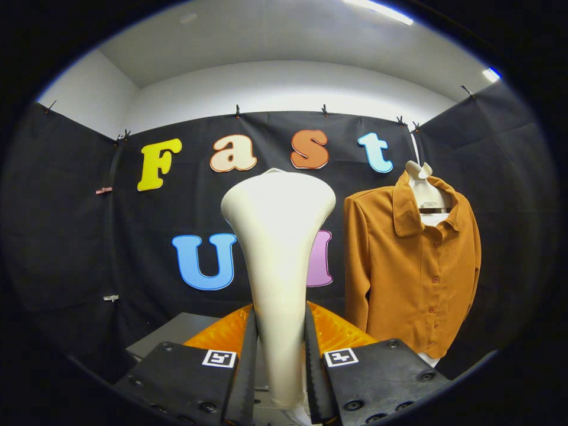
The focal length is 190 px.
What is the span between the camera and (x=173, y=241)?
0.886 metres

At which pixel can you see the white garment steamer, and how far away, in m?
(277, 248), 0.120 m

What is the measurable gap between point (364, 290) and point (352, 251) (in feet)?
0.327

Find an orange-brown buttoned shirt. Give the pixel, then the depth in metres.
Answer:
(410, 266), 0.349 metres

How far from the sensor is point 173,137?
3.125 ft

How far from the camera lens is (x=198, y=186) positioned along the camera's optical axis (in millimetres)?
929

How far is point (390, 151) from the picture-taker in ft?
3.332

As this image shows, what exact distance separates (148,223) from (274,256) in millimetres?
1068

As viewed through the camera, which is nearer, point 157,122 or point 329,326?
point 329,326

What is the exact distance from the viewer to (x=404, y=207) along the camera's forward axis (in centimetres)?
36.0

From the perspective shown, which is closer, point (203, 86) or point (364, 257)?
point (364, 257)

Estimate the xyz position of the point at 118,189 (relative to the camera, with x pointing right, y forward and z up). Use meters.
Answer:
(-1.043, 0.878, 0.190)

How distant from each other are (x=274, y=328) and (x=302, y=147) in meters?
1.020

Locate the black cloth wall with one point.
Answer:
(76, 237)

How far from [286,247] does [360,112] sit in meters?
1.339

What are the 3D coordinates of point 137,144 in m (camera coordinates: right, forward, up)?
(-0.958, 0.927, 0.533)

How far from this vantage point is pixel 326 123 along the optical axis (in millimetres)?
1021

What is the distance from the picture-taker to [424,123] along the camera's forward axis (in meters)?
0.932

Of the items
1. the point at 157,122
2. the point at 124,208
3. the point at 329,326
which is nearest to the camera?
the point at 329,326

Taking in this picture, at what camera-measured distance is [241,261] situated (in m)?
0.893

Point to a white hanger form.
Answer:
(426, 192)
